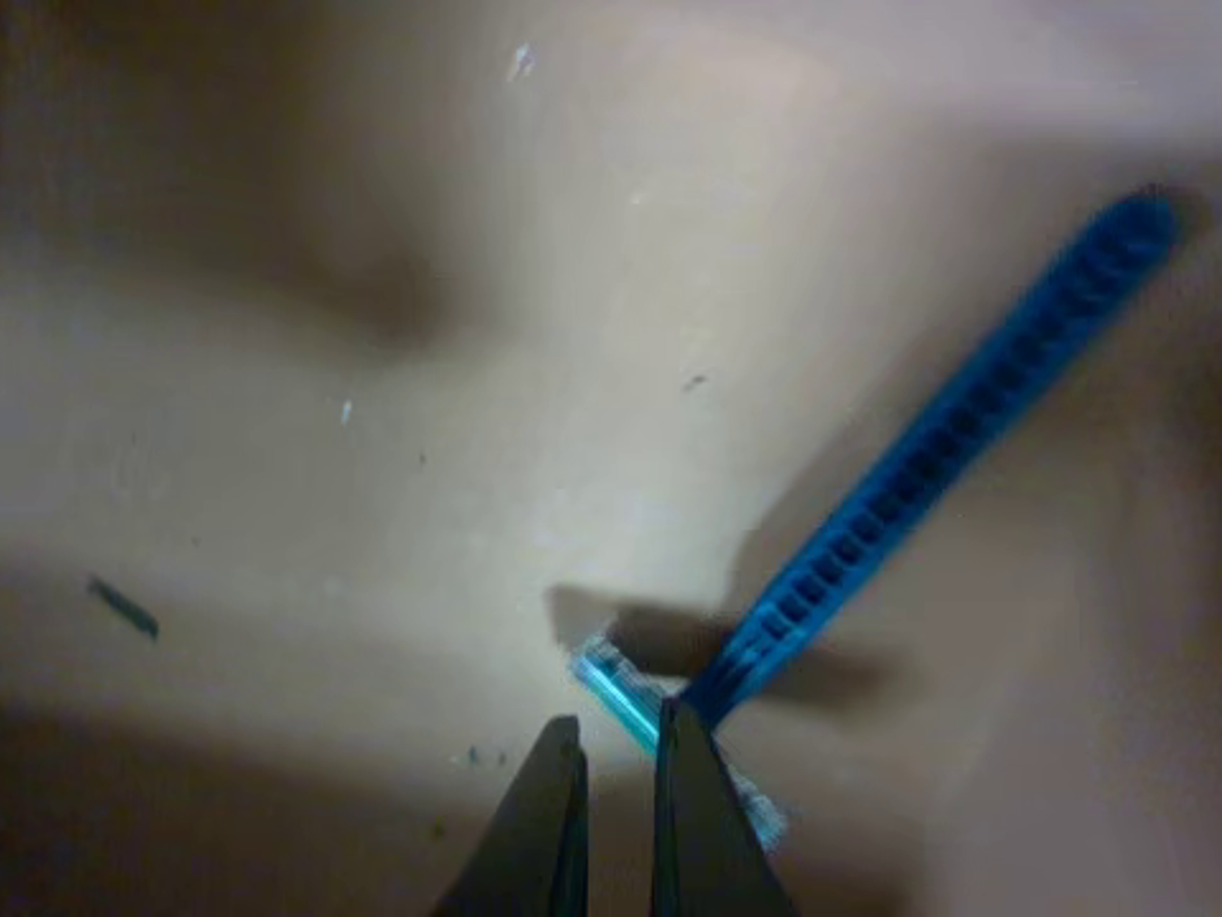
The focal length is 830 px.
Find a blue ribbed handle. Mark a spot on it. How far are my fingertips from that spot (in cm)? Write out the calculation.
Where the fingertips would meet: pixel (589, 758), depth ≈ 9.5 cm
Blue ribbed handle: pixel (1098, 271), depth ≈ 12.8 cm
Forward = object depth - fingertip depth = 12.8 - 9.5 = 3.3 cm
Right of the fingertips ≈ 7.9 cm
Down from the fingertips ≈ -6.4 cm
Total distance = √(forward² + right² + down²) = √(3.3² + 7.9² + (-6.4)²) = 10.7 cm
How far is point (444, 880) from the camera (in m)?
0.167
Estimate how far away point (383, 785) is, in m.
0.160
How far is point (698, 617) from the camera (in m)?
0.149
